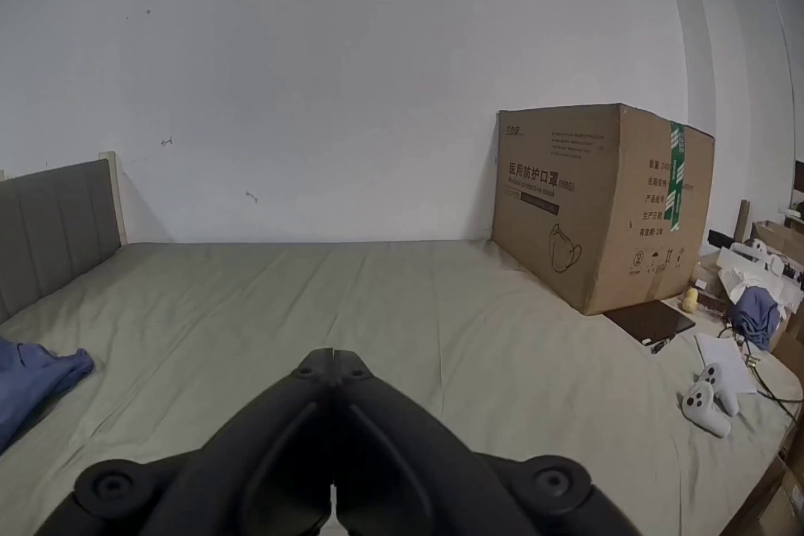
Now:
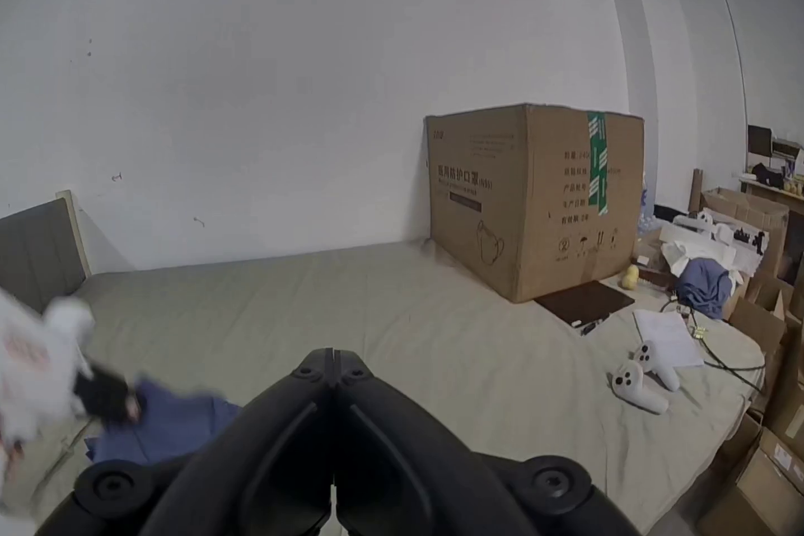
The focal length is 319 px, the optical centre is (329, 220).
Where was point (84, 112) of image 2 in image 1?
[137, 72]
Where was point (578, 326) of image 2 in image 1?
[648, 344]
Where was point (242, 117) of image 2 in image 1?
[309, 91]
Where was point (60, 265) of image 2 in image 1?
[96, 229]
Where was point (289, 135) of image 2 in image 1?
[358, 114]
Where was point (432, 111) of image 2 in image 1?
[505, 106]
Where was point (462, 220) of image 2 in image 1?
[533, 223]
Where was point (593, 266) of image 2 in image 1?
[658, 285]
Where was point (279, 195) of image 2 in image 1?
[340, 177]
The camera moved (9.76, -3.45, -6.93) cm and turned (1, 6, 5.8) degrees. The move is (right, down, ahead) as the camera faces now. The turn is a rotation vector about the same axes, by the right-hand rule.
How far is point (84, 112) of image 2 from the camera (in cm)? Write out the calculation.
In image 1: (137, 72)
Lens distortion: too large to triangulate
Estimated depth ≈ 100.5 cm
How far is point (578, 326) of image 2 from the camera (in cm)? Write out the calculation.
In image 1: (648, 344)
Lens distortion: too large to triangulate
Estimated depth ≈ 55.4 cm
